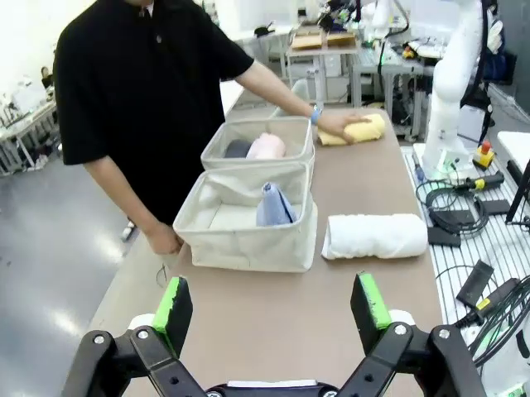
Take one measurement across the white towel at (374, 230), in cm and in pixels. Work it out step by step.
Real size: about 8.5 cm
Edges: (374, 215), (374, 256)
Size in the image = 256 - 215 = 41 px
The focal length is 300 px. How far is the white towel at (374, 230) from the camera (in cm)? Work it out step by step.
Depth = focal length * real size / size in the image = 300 * 8.5 / 41 = 62.2 cm
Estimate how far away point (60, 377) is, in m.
1.287
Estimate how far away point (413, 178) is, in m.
0.990
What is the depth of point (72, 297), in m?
1.769
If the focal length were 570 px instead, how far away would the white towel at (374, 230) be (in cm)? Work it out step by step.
Depth = focal length * real size / size in the image = 570 * 8.5 / 41 = 118.2 cm
